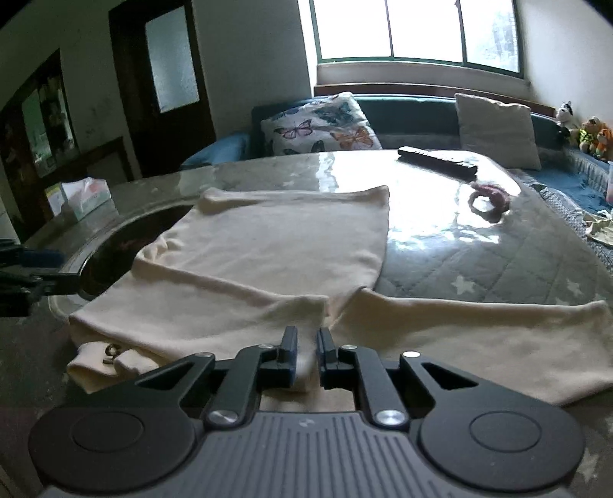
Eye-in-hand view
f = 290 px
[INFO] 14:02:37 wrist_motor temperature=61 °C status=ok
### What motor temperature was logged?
61 °C

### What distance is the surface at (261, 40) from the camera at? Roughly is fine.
The surface at (261, 40) lies at roughly 149 centimeters from the camera.

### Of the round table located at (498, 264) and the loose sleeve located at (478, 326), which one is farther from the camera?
Out of the loose sleeve located at (478, 326) and the round table located at (498, 264), the one further from the camera is the round table.

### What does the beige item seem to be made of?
It seems to be made of soft fabric.

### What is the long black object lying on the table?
It looks like a remote control.

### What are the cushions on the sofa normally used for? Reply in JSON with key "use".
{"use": "resting or leaning on comfortably"}

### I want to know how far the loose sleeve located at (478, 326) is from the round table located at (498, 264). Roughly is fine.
From the loose sleeve located at (478, 326) to the round table located at (498, 264) it is 10 centimeters.

